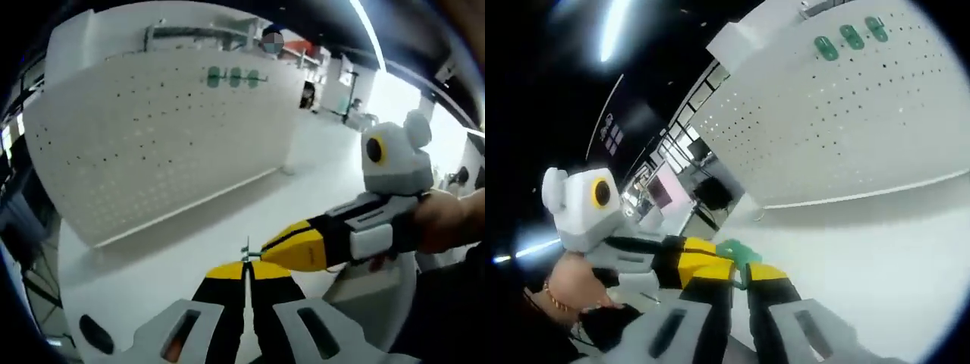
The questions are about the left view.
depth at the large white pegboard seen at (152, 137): 25.2 cm
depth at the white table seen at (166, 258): 30.1 cm
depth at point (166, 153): 29.4 cm
